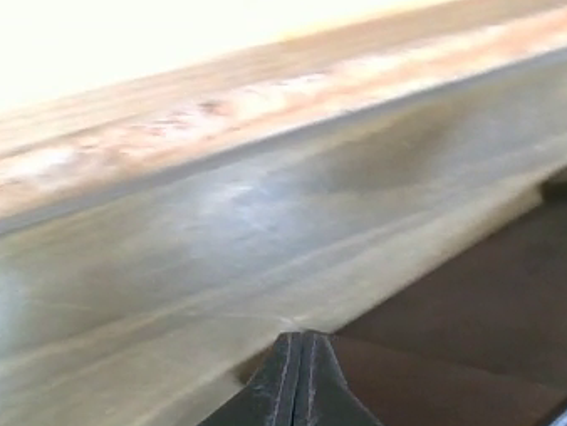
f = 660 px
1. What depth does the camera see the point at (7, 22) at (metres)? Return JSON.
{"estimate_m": 0.224}
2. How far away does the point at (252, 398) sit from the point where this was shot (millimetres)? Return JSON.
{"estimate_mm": 103}
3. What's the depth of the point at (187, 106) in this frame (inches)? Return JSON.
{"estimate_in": 7.6}
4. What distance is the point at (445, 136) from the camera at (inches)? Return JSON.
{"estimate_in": 11.2}
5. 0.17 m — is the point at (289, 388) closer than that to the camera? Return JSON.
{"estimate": true}
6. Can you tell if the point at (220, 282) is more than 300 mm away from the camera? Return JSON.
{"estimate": false}
